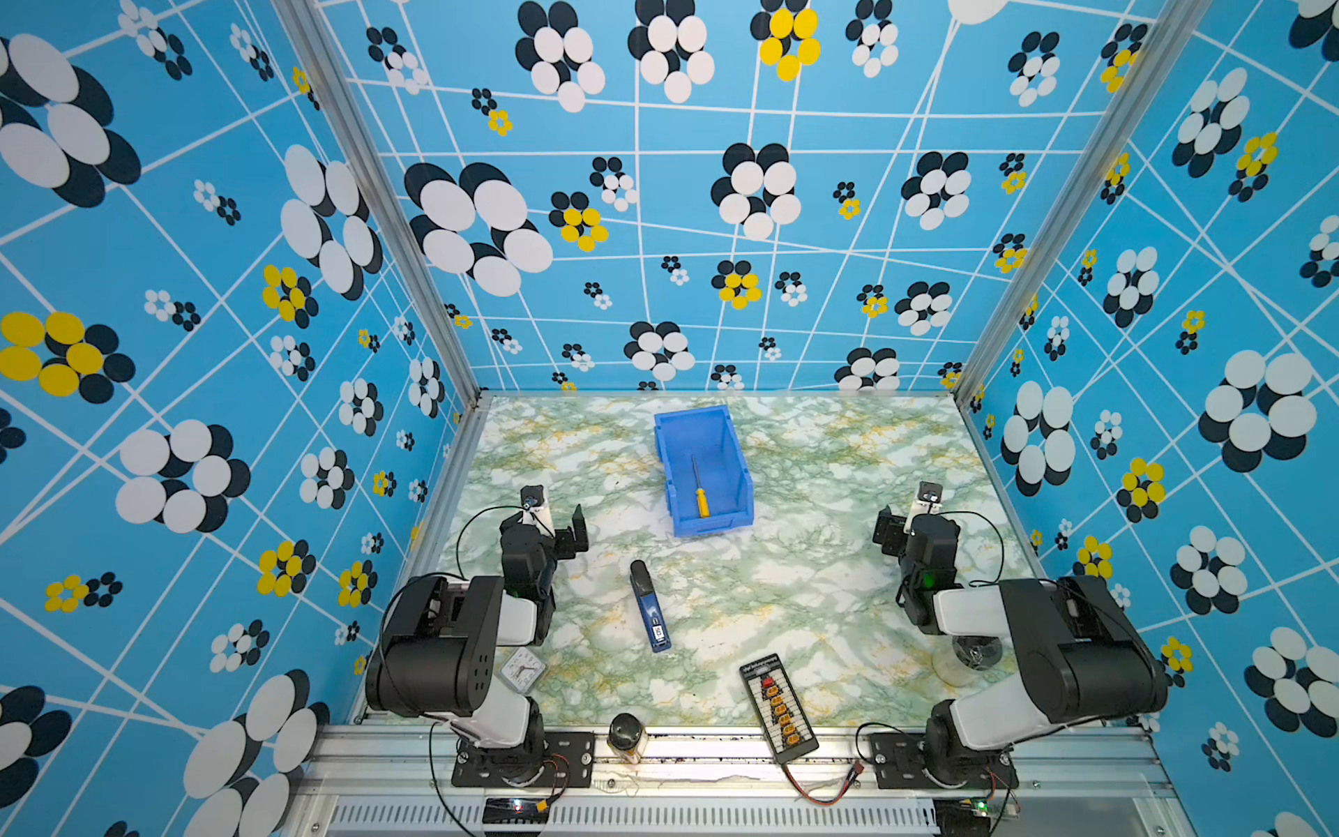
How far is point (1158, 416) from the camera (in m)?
0.76
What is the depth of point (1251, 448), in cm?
62.5
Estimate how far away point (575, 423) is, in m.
1.17
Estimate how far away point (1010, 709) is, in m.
0.55
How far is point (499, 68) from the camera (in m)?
0.77
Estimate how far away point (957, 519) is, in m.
1.01
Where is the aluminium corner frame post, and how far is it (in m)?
(301, 18), 0.690 m
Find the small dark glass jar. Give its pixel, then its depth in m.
(626, 734), 0.678 m
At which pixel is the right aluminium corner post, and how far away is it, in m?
(1180, 21), 0.687 m
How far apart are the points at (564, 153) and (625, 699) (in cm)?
88.8
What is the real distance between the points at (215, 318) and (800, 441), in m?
0.98
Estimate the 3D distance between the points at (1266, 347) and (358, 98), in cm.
127.3
